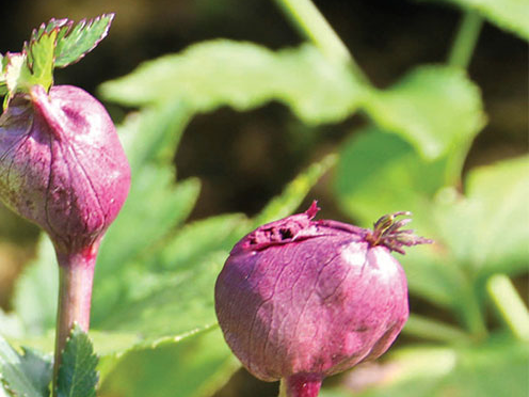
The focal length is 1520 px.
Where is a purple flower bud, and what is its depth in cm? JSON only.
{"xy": [314, 295], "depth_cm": 29.2}
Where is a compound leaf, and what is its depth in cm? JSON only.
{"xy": [0, 352], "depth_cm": 32.6}
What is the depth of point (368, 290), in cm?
29.2
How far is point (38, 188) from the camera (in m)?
0.309
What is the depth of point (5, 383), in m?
0.317
